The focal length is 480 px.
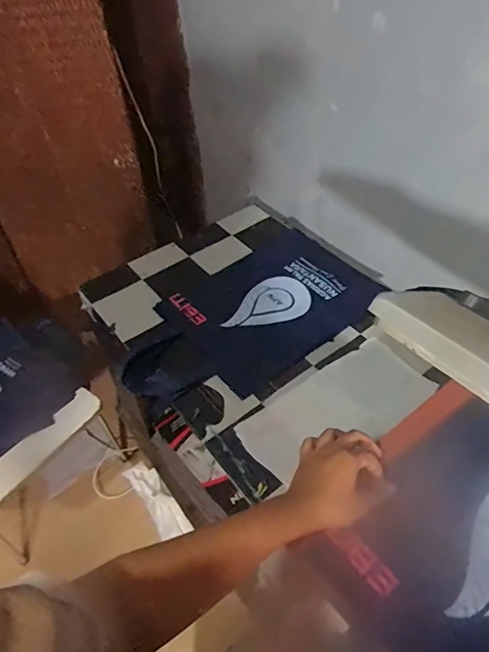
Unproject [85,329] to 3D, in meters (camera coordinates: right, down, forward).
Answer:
(-0.505, 0.012, 1.510)

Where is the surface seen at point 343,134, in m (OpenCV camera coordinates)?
(0.224, -0.436, 1.079)

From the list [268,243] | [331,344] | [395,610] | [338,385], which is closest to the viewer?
[395,610]

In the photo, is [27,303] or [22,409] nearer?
[22,409]

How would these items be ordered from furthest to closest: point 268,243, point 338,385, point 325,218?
point 325,218, point 268,243, point 338,385

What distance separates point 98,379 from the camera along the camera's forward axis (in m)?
1.529

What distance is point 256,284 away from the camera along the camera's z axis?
1.051 meters

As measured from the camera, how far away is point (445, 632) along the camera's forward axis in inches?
18.37

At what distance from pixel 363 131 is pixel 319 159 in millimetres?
141

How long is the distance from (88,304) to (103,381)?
54.2cm

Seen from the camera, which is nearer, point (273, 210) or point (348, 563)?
point (348, 563)

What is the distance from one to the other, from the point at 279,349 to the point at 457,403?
35.1 centimetres

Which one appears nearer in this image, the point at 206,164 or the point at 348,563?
the point at 348,563

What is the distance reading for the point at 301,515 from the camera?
1.634 ft

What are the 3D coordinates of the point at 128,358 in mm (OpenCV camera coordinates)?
(-224, 63, 919)

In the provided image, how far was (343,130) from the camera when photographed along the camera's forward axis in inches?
42.22

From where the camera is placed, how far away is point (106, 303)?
1.038 meters

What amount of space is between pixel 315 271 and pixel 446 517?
2.095 feet

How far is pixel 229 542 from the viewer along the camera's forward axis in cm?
47.0

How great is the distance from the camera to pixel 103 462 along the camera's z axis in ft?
5.349

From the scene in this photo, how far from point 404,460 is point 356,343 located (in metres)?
0.362

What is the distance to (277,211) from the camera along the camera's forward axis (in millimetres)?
1361

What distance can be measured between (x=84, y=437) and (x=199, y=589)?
1340 millimetres
